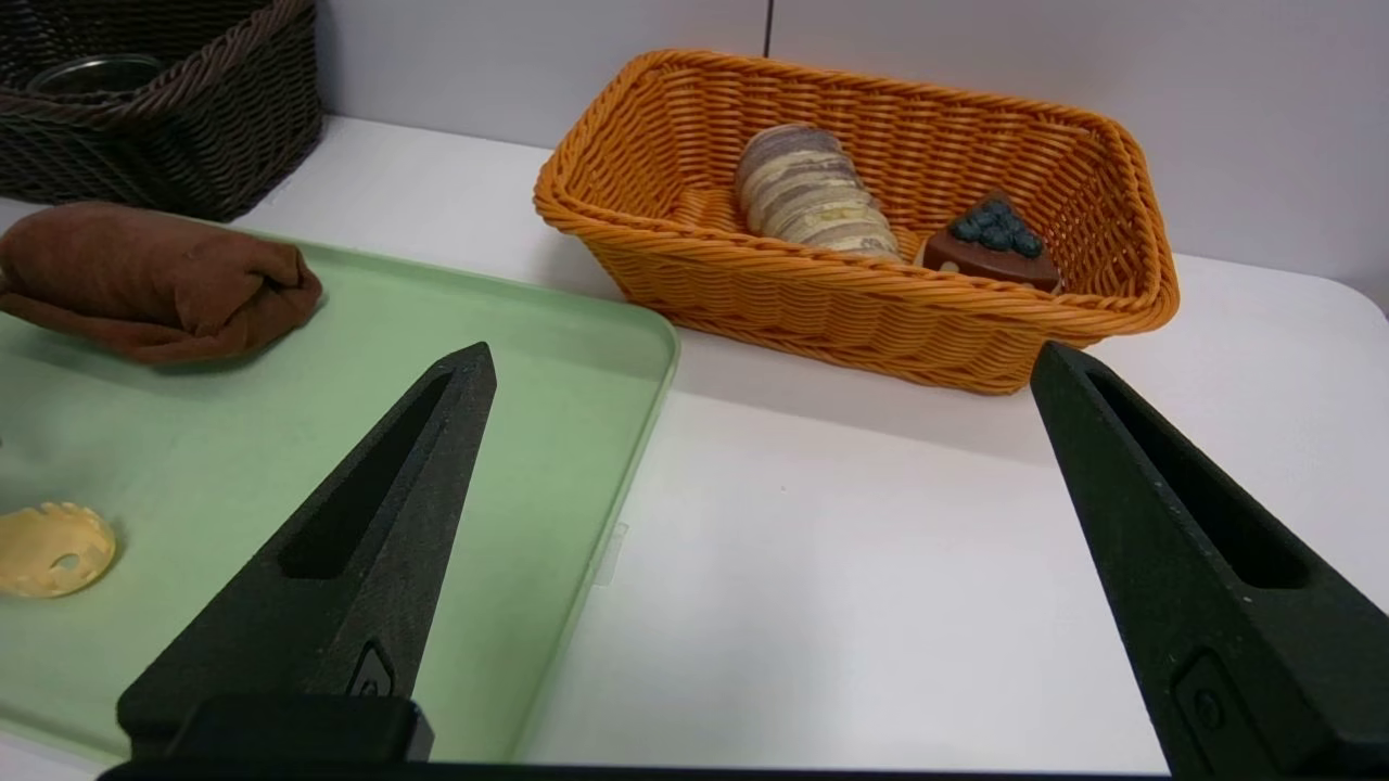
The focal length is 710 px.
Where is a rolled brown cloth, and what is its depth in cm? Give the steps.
Position in the image: (153, 276)
Edges: (137, 361), (173, 216)
Apparent size = √((173 − 137)² + (361 − 216)²) = 149 px
Real size ≈ 7.6 cm
Depth = focal length × real size / apparent size = 710 × 7.6 / 149 = 36.2 cm
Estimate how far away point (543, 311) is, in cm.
40.4
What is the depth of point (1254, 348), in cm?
41.1
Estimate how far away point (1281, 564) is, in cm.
7.3
